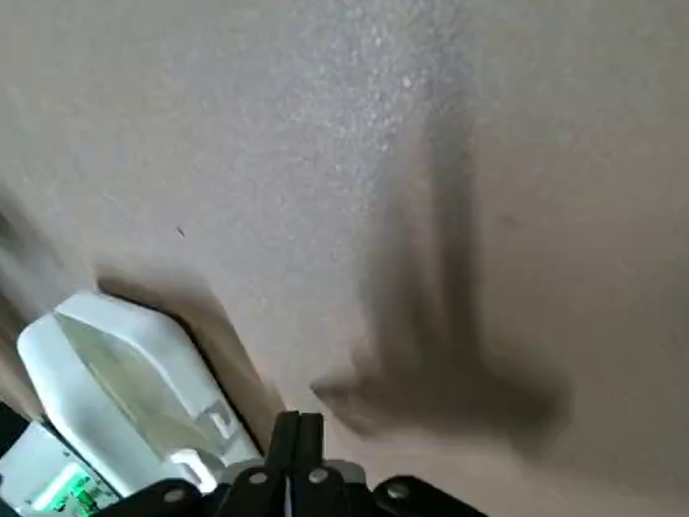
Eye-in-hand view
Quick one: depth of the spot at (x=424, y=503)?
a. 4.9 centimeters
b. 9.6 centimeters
b
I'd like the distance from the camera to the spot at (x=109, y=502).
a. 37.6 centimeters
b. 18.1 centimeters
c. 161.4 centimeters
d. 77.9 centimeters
d
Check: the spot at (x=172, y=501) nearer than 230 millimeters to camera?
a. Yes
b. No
a
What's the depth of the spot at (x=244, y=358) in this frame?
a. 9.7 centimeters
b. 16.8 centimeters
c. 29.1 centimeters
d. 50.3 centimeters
b
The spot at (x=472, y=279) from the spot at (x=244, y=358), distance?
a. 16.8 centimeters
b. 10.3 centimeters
b
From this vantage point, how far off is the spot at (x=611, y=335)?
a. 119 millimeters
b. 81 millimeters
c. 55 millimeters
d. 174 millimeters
b
